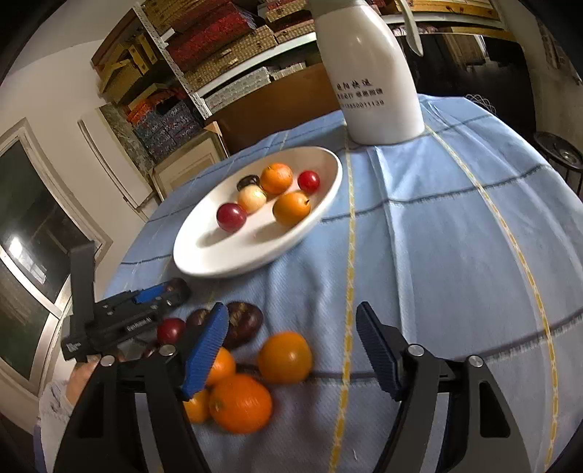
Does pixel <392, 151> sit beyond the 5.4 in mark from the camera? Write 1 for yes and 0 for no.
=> 1
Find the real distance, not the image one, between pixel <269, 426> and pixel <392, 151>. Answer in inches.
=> About 14.1 in
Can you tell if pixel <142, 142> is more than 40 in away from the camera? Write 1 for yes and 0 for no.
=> 1
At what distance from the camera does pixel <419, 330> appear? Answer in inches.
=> About 5.1 in
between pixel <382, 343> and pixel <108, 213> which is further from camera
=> Pixel <108, 213>
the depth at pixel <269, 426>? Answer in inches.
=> About 4.8 in
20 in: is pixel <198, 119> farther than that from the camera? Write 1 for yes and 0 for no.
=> 1
